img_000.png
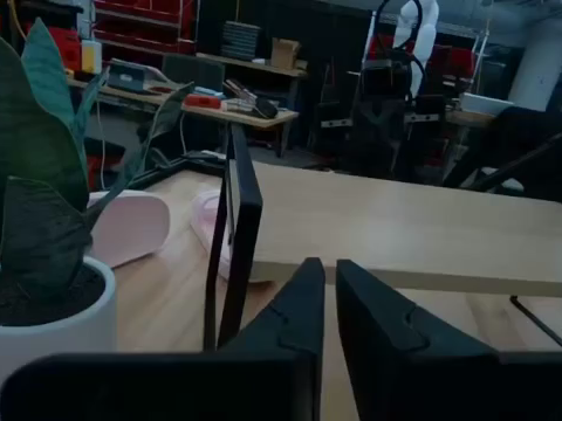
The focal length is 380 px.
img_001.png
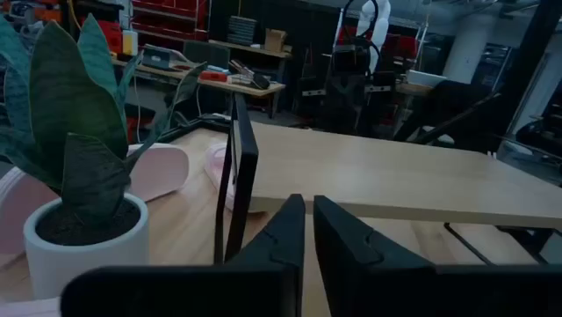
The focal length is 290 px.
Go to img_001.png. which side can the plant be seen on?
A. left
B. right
A

